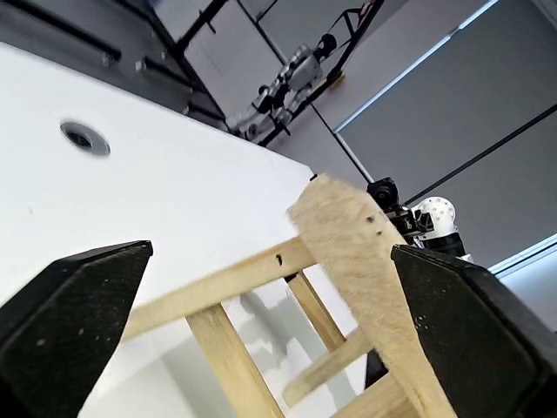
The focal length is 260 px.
**Where along the depth axis is the point at (x=219, y=309), counting from the camera?
(A) 22 centimeters (B) 13 centimeters**
A

**The point at (x=16, y=212) — depth?
(A) 11 centimeters (B) 23 centimeters (C) 34 centimeters (D) 16 centimeters**
B

**The point at (x=395, y=216) vs the point at (x=66, y=259): how much deeper into the scene is the first?
(A) 23 centimeters (B) 34 centimeters**
B

**From this vantage point, how far off is the point at (x=446, y=286)?
(A) 4 centimeters (B) 7 centimeters (C) 12 centimeters (D) 20 centimeters**
B

**distance from camera to the point at (x=68, y=147)?
(A) 32 centimeters (B) 53 centimeters**
A

**Can you tell if the point at (x=443, y=212) is more than 100 centimeters away from the camera?
(A) Yes (B) No**
B

**What's the as-the-crow-flies distance from the point at (x=443, y=212) to the point at (x=219, y=309)?
(A) 21 centimeters (B) 5 centimeters (C) 10 centimeters (D) 42 centimeters**
D

